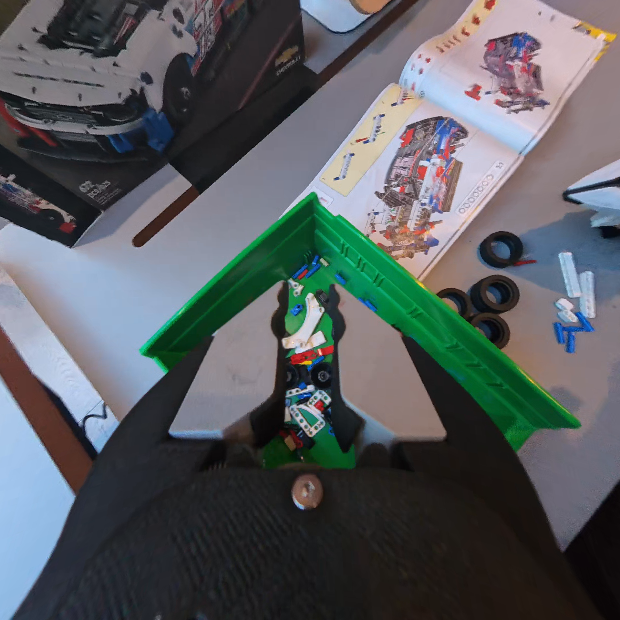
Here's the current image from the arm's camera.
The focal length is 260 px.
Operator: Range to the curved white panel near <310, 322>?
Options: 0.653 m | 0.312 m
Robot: 0.312 m
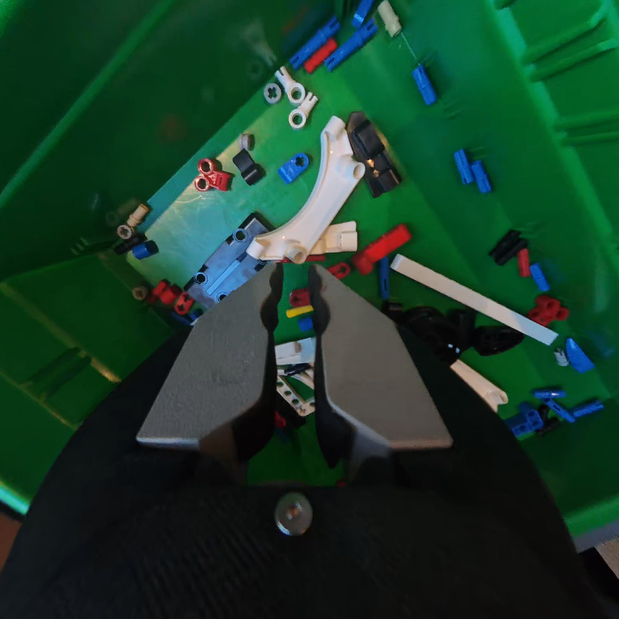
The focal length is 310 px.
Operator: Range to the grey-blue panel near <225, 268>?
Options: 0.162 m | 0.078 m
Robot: 0.162 m
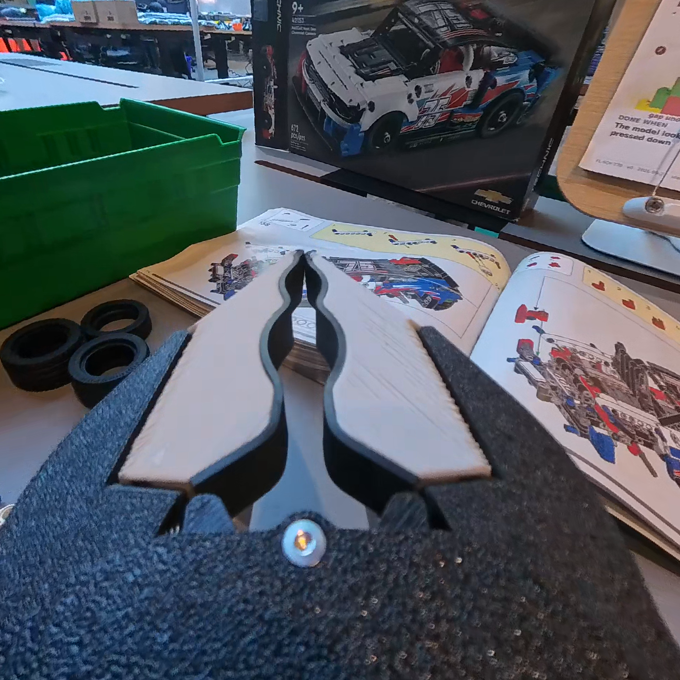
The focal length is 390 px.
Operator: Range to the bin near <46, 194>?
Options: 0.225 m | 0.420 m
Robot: 0.225 m
